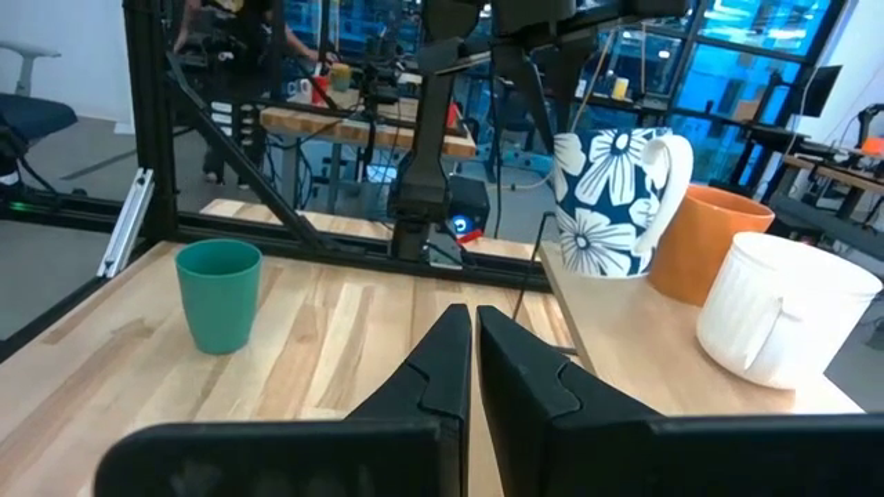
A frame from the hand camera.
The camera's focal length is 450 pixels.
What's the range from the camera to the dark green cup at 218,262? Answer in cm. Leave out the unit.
47.3

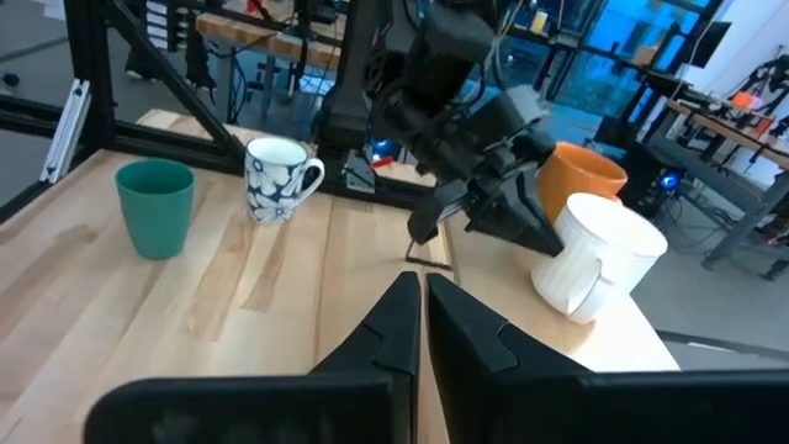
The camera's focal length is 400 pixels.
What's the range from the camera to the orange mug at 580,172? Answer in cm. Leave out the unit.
41.2

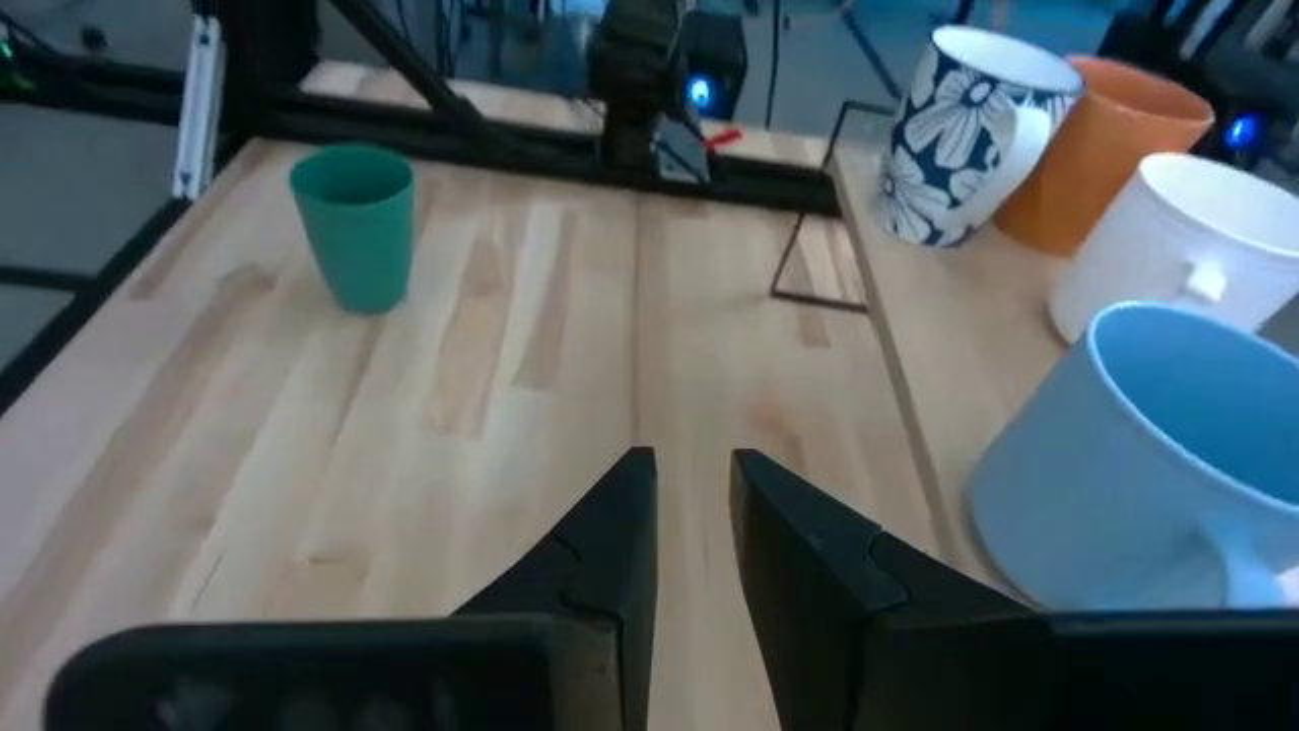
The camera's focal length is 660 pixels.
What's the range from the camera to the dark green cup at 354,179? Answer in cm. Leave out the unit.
46.8

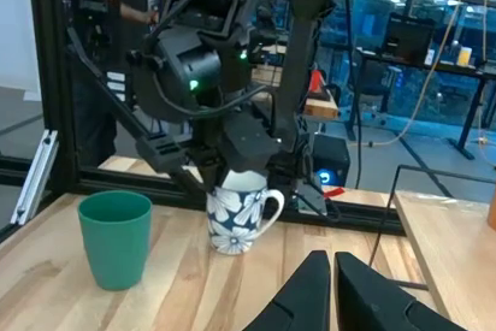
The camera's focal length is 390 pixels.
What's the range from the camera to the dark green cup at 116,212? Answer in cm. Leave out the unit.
47.5

